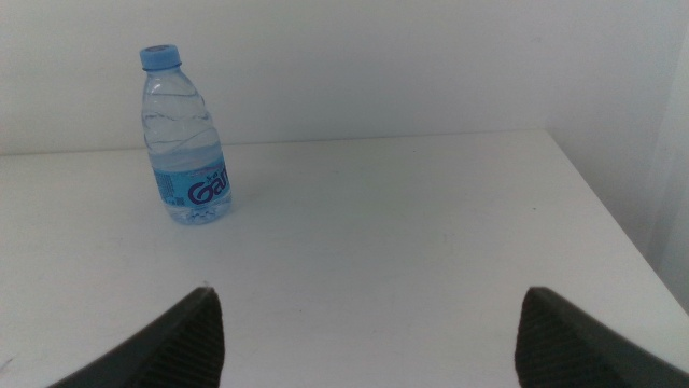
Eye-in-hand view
Prompt: the depth at the surface at (594, 165)?
Response: Around 65.8 cm.

Prompt: Pick the nearer of the surface at (384, 84) and the surface at (41, 331).
Response: That would be the surface at (41, 331).

Prompt: nearer the camera? the surface at (287, 204) or the surface at (600, 292)
Response: The surface at (600, 292) is closer to the camera.

Prompt: distance camera the surface at (387, 229)
Response: The surface at (387, 229) sits about 46.1 cm away.

Prompt: What's the depth to the surface at (153, 130)?
Response: About 44.2 cm.

Prompt: The surface at (600, 292) to the surface at (384, 84), how far?
Response: My estimate is 35.3 cm.

Prompt: how far is the surface at (287, 204) from the surface at (41, 331) in real life
Response: About 23.9 cm.

